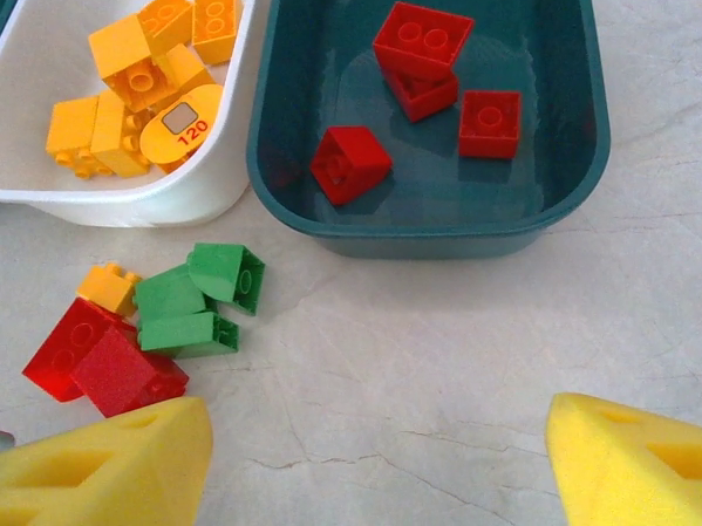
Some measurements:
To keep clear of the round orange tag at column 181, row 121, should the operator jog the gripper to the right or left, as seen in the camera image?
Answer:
right
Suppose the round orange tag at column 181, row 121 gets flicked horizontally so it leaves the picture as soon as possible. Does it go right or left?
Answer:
left
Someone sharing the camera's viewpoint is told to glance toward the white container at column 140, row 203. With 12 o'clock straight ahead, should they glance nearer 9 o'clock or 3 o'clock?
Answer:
9 o'clock
